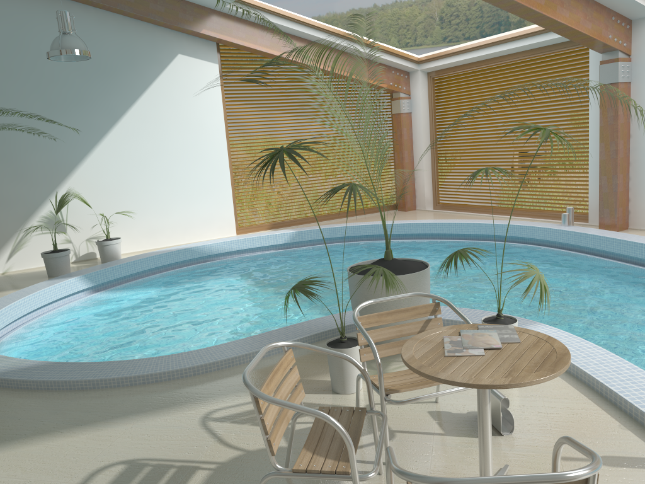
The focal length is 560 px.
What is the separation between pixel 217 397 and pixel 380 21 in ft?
50.8

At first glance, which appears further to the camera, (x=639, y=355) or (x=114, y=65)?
(x=114, y=65)

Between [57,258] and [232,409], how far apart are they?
19.3 ft

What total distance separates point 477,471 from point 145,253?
772cm

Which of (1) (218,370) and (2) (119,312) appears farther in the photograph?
(2) (119,312)

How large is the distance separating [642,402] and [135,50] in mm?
9241

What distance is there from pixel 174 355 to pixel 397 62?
29.7 ft

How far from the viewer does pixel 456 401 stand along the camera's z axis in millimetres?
3507

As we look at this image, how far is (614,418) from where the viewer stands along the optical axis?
316 centimetres

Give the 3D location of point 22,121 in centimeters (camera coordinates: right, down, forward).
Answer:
(-478, -191, 890)

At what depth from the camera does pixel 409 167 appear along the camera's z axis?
496 inches

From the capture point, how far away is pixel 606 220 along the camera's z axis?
337 inches

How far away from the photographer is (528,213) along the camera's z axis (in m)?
10.4

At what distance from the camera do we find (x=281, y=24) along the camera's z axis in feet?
33.8

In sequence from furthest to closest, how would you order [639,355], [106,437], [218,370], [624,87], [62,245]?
[62,245] → [624,87] → [639,355] → [218,370] → [106,437]

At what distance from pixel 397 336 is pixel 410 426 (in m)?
0.53

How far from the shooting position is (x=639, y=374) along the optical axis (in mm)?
3500

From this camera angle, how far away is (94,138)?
9469 mm

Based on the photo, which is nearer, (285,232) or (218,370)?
(218,370)

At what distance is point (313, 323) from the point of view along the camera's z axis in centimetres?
500

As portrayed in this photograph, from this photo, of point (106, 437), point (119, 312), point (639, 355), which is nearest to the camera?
point (106, 437)

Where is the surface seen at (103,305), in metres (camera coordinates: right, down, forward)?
(-2.96, 0.86, 7.56)

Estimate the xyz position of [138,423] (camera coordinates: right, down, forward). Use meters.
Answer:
(-1.16, 1.15, 3.54)
